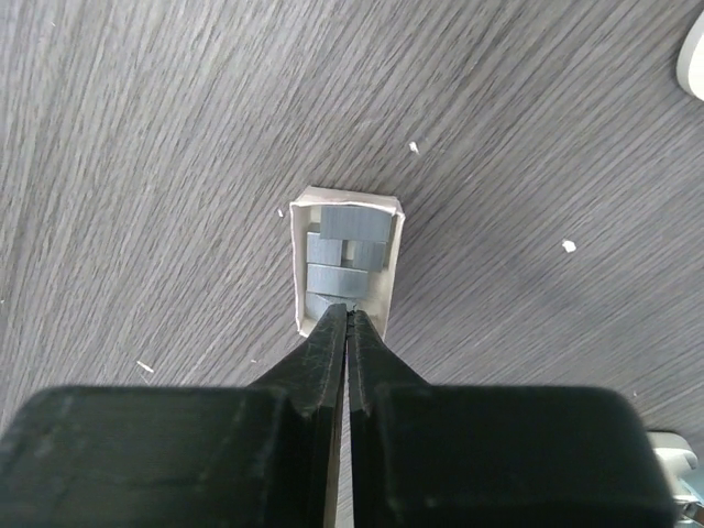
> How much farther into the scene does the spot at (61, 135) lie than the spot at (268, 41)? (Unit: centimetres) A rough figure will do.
From the camera, the spot at (61, 135) is more distant than the spot at (268, 41) by 2 cm.
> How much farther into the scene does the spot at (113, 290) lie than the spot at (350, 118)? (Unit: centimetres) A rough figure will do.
From the camera, the spot at (113, 290) is more distant than the spot at (350, 118) by 5 cm.
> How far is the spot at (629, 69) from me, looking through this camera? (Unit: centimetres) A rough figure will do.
The spot at (629, 69) is at a depth of 11 cm.
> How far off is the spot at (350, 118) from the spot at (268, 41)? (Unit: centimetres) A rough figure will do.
The direct distance between the spot at (268, 41) and the spot at (350, 118) works out to 3 cm.
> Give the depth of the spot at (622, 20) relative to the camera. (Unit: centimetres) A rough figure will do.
The distance between the camera and the spot at (622, 20) comes out to 11 cm.
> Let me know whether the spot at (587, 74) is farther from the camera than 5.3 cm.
yes
